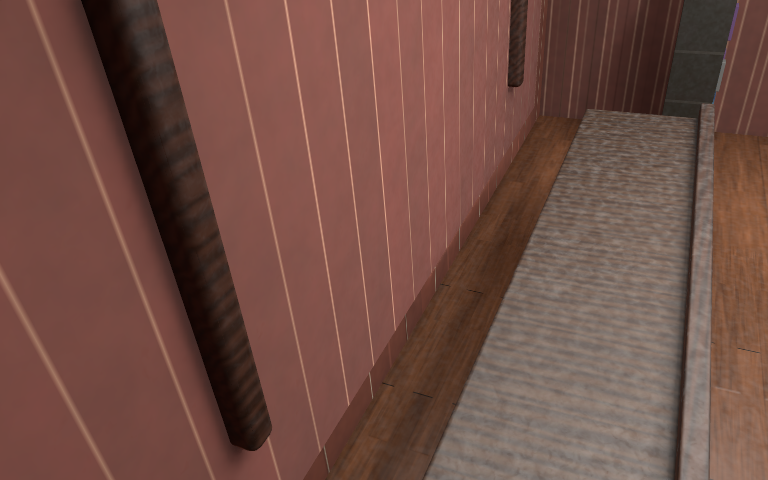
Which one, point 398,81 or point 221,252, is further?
point 398,81

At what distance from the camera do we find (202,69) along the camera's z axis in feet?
4.061

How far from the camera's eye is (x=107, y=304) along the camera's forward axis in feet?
3.671

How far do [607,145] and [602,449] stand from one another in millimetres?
2213

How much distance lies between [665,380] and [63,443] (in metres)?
1.838

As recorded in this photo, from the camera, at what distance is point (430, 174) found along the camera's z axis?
8.689ft

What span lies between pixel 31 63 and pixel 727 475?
3272 millimetres

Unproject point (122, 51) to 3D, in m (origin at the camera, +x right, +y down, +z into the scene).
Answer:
(-0.431, -0.310, 0.984)

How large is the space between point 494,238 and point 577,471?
3009 mm

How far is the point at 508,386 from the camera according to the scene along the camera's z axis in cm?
209.1

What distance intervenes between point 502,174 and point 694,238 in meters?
2.962

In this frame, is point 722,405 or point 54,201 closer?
point 54,201

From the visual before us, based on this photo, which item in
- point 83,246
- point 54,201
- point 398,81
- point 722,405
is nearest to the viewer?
point 54,201

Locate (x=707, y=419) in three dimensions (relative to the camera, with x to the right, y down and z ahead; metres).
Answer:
(0.986, 0.547, 1.822)

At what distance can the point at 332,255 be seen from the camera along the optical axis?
1.922 m

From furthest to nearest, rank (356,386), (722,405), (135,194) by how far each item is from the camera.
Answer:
(722,405)
(356,386)
(135,194)

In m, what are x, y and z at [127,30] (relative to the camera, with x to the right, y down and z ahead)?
(-0.415, -0.339, 0.967)

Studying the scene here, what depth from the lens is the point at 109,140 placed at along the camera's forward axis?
3.471 ft

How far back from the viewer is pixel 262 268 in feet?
5.149

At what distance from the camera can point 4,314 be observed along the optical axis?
0.936 meters

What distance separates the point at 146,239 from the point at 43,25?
1.395ft

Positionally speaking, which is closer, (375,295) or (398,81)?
(398,81)

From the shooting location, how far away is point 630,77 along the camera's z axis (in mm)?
6037
